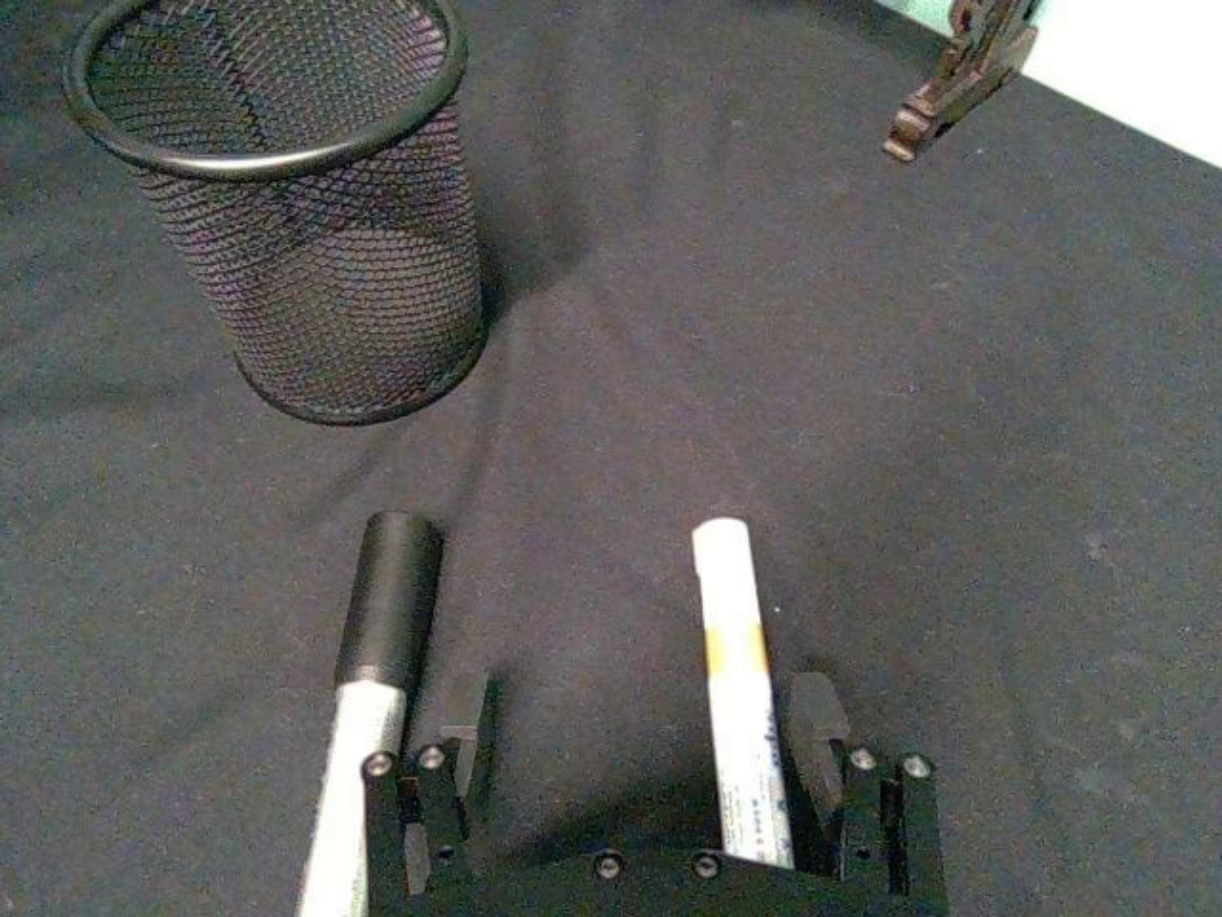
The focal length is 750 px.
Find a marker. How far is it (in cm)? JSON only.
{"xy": [739, 673], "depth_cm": 18.2}
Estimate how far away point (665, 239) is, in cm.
28.1
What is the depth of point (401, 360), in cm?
22.0
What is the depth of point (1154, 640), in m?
0.20
